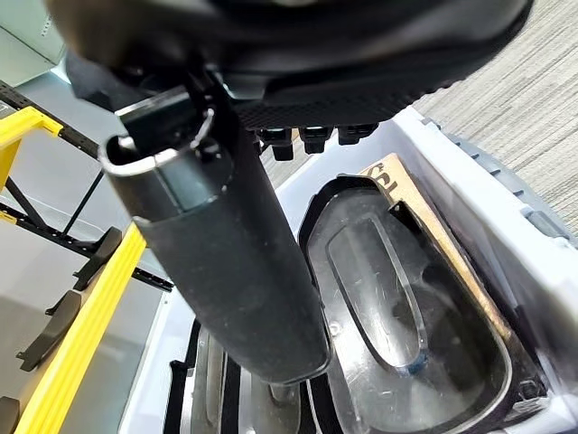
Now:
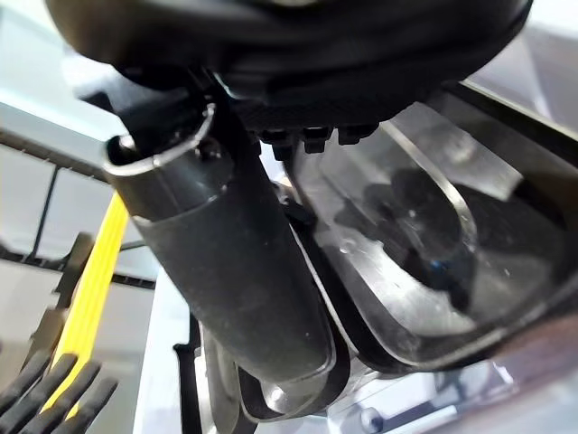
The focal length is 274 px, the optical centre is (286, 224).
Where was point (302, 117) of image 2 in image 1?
on the gripper
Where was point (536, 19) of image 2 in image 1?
[510, 235]
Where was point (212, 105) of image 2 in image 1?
on the gripper
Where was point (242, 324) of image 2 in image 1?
on the gripper
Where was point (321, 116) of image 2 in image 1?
on the gripper
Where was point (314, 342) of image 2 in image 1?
on the gripper
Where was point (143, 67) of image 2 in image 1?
on the gripper
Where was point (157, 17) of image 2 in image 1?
on the gripper
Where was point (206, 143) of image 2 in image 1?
on the gripper
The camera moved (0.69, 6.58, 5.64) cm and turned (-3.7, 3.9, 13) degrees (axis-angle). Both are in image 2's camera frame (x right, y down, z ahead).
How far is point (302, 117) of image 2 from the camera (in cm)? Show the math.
In image 1: it moves with the camera, so can't triangulate
Depth by eye: about 6.4 cm
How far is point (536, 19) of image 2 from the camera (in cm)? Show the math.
In image 1: (510, 235)
Lens distortion: too large to triangulate
Depth by eye: about 13.5 cm
